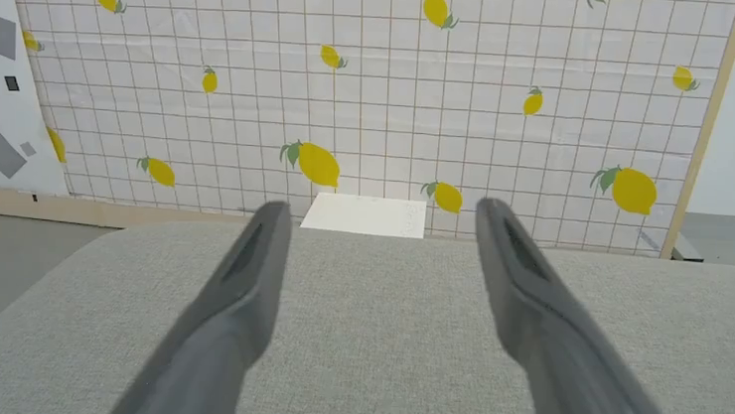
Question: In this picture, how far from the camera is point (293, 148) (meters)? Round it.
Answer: That's 0.95 m.

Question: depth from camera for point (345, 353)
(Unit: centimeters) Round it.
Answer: About 31 cm from the camera.

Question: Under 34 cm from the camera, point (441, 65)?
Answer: No.

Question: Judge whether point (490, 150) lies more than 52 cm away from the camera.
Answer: Yes.

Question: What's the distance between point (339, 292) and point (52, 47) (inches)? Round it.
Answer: Close to 35 in.

